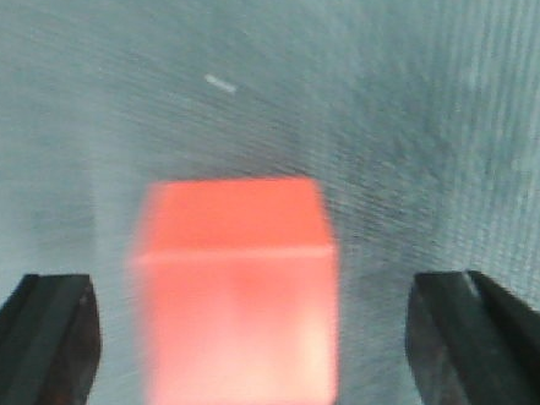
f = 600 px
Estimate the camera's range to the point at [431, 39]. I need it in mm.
130 mm
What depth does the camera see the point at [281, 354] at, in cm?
11.7 cm
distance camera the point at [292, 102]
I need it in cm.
13.6 cm
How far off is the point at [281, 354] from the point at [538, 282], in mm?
74 mm
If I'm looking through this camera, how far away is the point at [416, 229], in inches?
5.9 in
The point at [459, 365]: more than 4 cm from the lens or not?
yep
